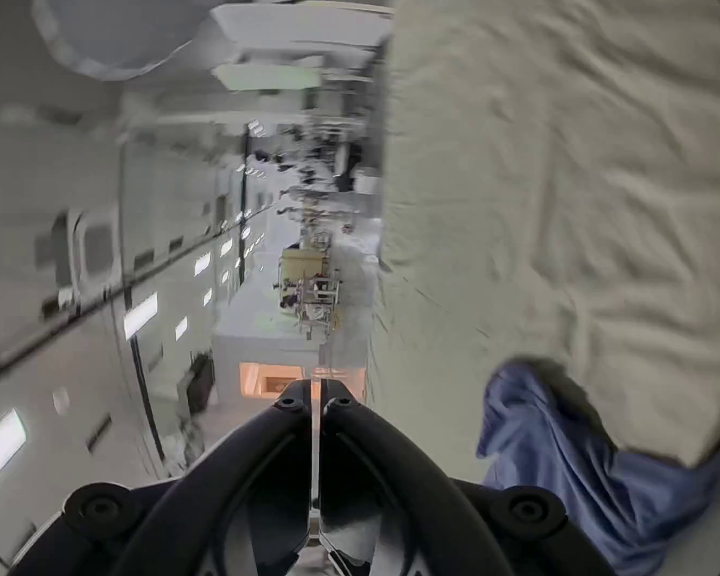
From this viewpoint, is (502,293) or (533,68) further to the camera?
(502,293)

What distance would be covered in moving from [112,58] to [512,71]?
4.876ft

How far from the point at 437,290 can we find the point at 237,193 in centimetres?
895.1

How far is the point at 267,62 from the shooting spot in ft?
10.96

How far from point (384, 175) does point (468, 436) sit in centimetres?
84.0

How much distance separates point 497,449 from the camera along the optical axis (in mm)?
379

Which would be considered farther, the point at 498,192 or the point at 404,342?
the point at 404,342

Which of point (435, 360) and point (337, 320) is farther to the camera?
point (337, 320)

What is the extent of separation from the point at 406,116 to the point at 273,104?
570.1 centimetres

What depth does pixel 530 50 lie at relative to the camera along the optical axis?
28.0 centimetres

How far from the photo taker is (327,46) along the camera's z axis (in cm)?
293.3

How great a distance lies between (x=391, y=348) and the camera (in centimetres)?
97.4

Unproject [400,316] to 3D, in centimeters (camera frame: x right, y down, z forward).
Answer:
(11.6, 8.2, 87.5)

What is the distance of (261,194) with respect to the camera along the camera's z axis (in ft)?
27.54

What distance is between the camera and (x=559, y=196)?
0.30m

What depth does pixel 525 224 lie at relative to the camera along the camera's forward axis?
0.36m

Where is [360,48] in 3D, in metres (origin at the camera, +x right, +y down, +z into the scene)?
(0.105, -2.898, 2.974)

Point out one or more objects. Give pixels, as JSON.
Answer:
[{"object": "short-sleeved shirt", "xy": [579, 461]}]
